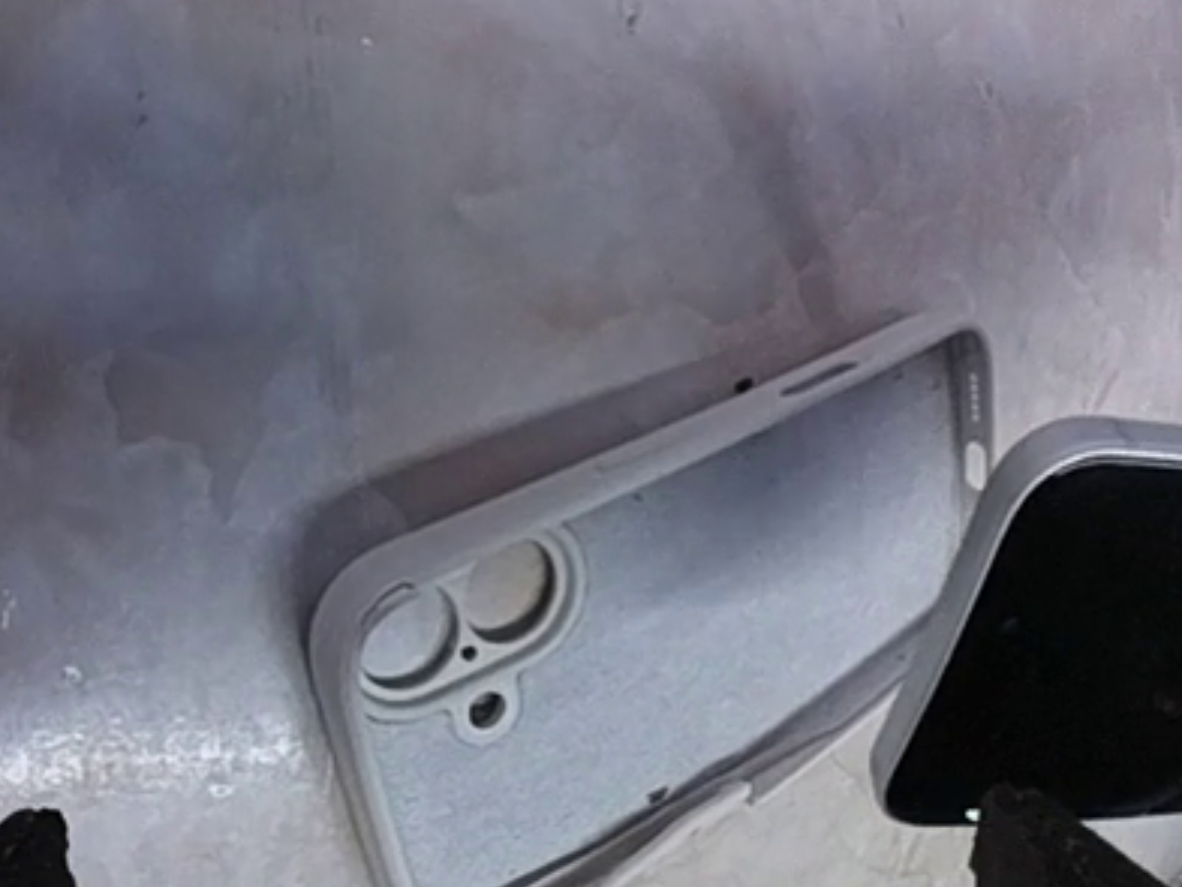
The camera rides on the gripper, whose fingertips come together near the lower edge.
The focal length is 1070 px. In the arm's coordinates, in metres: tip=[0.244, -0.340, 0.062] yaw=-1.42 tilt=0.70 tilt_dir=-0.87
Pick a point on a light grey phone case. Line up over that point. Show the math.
Light grey phone case: at (578, 669)
Going straight down, the gripper lands at: (287, 686)
Error right in the picture ≈ 0.050 m
Error up in the picture ≈ -0.010 m
Picture right, in the arm's axes = (cos(yaw), sin(yaw)) = (cos(-1.42), sin(-1.42)) = (0.150, -0.989)
Picture up, in the arm's axes = (-sin(yaw), cos(yaw)) = (0.989, 0.150)
Move = error right * picture right + error up * picture up = 0.050 * (0.150, -0.989) + (-0.010) * (0.989, 0.150) = (-0.002, -0.051) m
Target = tip + move = (0.244, -0.340) + (-0.002, -0.051) = (0.242, -0.391) m
Distance to move = sqrt((-0.002)^2 + (-0.051)^2) = 0.051 m
Lined up before the move (within 0.02 m)? 0.051 >= 0.02, so no
